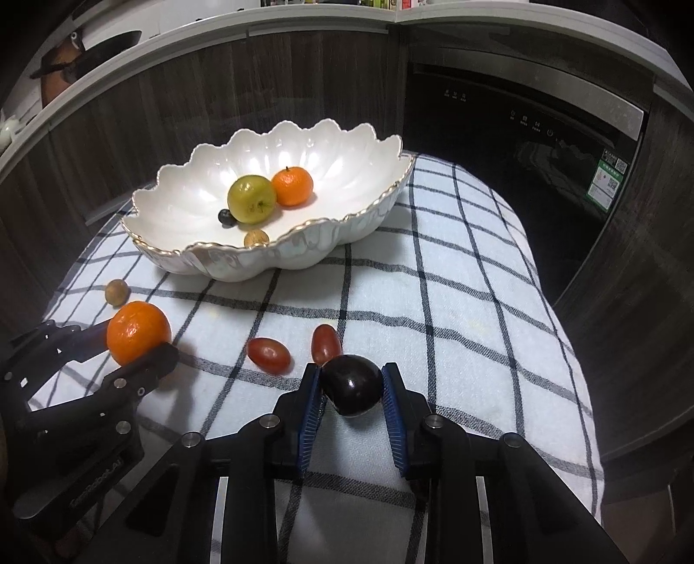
Q1. Someone ordered these by distance from the lens, farthest first: the glossy dark plum near (350, 380), then the green fruit near (251, 198). Is that correct or wrong?
A1. wrong

Q2. Reading the image line by line, starting at the top like a page of text, which of the glossy dark plum near (350, 380) or the green fruit near (251, 198) comes earlier?
A2. the green fruit

